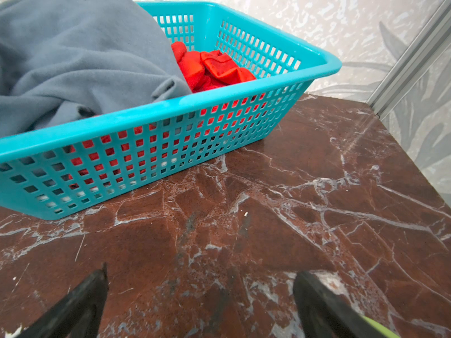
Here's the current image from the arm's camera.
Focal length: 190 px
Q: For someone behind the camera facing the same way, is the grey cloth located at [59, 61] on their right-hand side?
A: no
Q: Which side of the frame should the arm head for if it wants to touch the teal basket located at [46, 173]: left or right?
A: left
